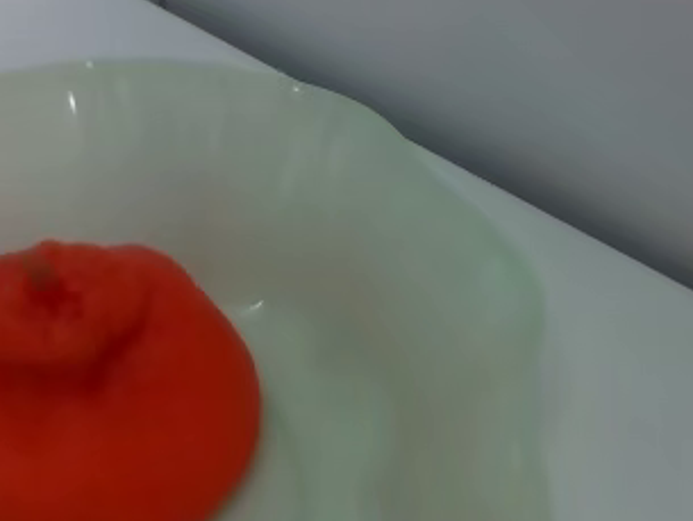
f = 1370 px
Q: does point (144,44) sit closer to the lens than the fruit plate at (428,465) does
Reply YES or NO.
A: NO
Q: which is deeper point (369,515) or point (437,28)
A: Point (437,28)
Q: What's the distance from my viewpoint to point (230,276)? Report lengths in inches. Round it.
A: 16 inches
Q: how far is it point (369,515) to point (230,276)
Report lengths in inches. Round it.
A: 3 inches
Q: So how far away from us is point (223,356) in this picture? Report lengths in inches. Round it.
A: 14 inches
Q: For this image, is point (203,283) less than 20 inches away from the camera? Reply YES or NO.
A: YES
Q: Distance of point (607,442) relative to the fruit plate at (428,465)? Report lengths in inches. Round it.
A: 2 inches
